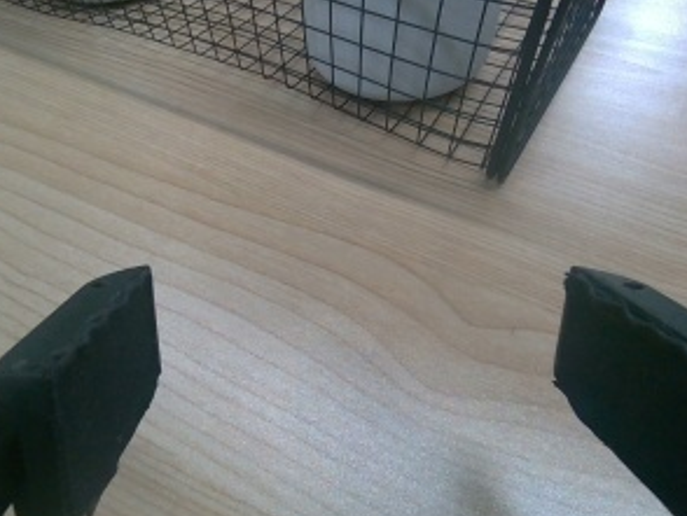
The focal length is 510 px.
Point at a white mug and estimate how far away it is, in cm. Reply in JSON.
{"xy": [403, 36], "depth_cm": 18.8}
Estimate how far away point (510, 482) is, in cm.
12.8
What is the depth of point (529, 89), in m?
0.156
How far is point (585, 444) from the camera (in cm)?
13.2
